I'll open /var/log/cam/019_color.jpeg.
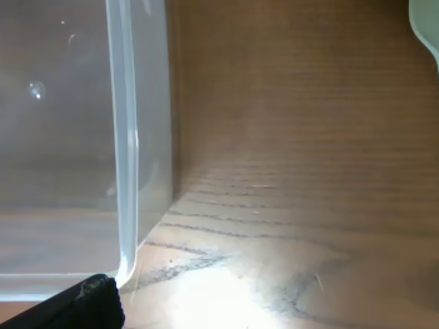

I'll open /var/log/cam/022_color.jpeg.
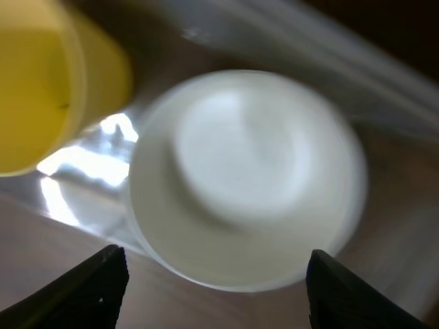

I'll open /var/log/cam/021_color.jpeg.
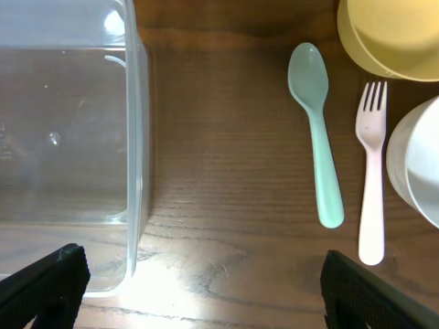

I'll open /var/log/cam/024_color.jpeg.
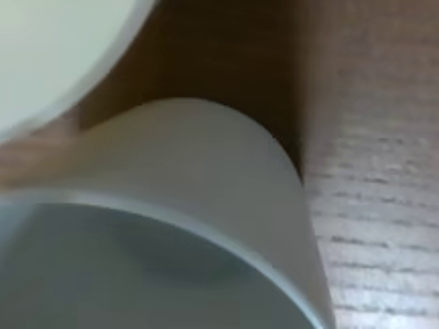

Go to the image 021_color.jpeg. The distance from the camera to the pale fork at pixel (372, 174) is 26.8 centimeters.
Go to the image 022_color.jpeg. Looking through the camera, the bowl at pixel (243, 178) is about 21.6 centimeters away.
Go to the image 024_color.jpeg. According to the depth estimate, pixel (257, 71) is 16.4 centimeters from the camera.
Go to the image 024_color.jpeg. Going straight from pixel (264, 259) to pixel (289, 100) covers 8.4 centimeters.
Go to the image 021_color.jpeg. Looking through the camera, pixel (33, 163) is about 25.9 centimeters away.
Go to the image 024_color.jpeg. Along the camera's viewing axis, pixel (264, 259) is 8.7 centimeters out.
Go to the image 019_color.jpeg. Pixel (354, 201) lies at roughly 25.2 centimeters from the camera.
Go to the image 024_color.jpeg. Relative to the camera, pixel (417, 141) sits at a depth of 16.4 centimeters.
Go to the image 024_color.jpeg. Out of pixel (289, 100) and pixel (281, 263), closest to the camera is pixel (281, 263).
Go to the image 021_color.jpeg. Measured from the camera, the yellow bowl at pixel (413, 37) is 26.1 centimeters away.
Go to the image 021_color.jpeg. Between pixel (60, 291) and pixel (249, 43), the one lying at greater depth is pixel (249, 43).
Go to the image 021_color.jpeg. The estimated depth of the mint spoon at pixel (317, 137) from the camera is 26.3 centimeters.
